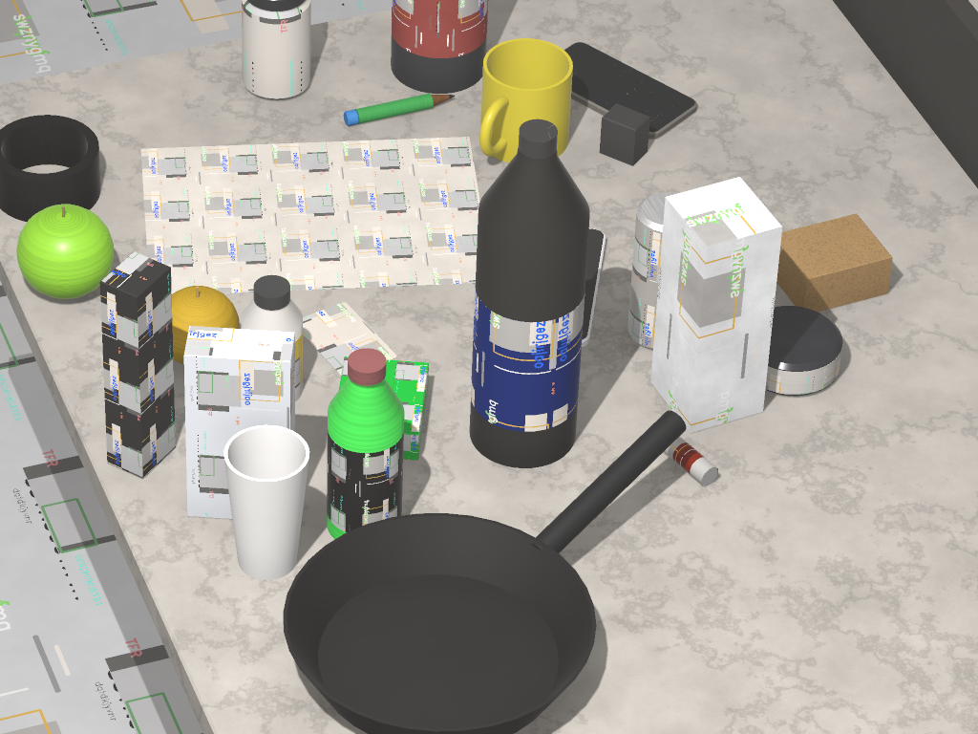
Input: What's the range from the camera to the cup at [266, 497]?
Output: About 2.96 metres
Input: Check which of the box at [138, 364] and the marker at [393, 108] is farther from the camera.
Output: The marker
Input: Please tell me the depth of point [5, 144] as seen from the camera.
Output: About 3.38 metres
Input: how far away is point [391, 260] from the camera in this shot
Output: About 3.34 metres
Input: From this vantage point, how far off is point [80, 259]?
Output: About 3.24 metres
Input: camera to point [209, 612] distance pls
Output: About 3.00 metres
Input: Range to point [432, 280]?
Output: About 3.32 metres
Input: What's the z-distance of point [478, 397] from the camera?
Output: About 3.12 metres
